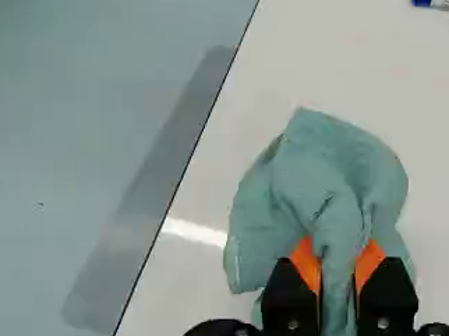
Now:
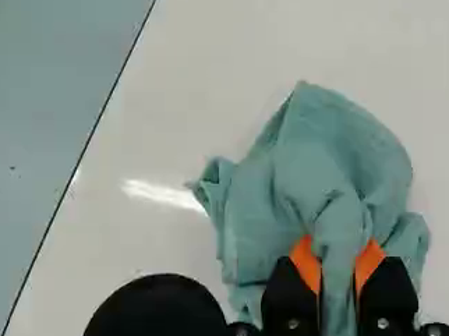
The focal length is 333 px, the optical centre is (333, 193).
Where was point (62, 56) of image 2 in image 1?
[92, 102]
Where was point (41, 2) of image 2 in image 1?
[75, 52]
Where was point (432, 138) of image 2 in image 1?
[422, 219]
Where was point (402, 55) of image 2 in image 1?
[400, 152]
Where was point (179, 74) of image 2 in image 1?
[233, 165]
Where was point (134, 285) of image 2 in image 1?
[201, 329]
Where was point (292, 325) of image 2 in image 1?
on the gripper
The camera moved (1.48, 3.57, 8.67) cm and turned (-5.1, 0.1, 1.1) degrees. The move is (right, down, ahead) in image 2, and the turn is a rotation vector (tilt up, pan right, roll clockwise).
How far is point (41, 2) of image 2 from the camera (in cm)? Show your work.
Match in image 1: (75, 52)
Lens distortion: too large to triangulate
Depth by eye: about 126.0 cm
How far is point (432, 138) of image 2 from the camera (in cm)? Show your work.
Match in image 1: (422, 219)
Lens distortion: small
With the camera's turn undone = (422, 219) rotated by (5.1, -0.1, -1.1) degrees = (421, 188)
Shift in y = 188 - 138 = 50 px
Pixels from centre = 188 - 193 = -5 px
Depth = (focal length * move down - pixels from centre * move ahead) / shift = (333 * 3.57 - (-5) * 8.67) / 50 = (1188.81 - (-43.35)) / 50 = 1232.16 / 50 = 24.6 cm
